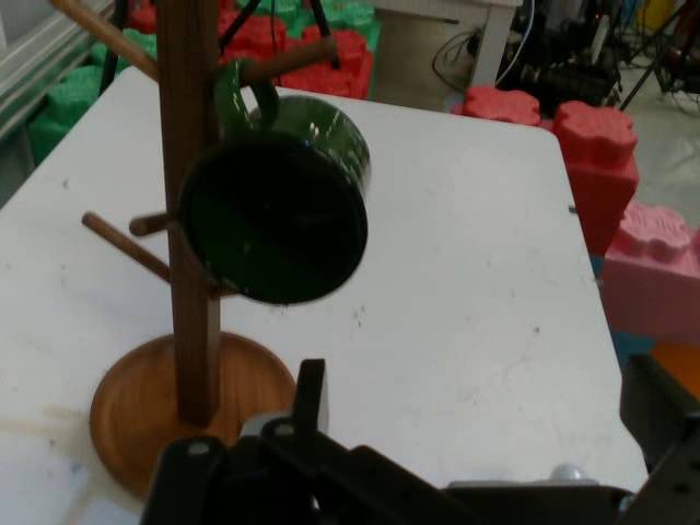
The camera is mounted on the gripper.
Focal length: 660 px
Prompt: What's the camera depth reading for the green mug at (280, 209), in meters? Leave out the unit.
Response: 0.375

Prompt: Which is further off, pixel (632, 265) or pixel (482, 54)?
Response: pixel (482, 54)

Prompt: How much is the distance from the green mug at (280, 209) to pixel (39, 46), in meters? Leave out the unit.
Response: 0.794

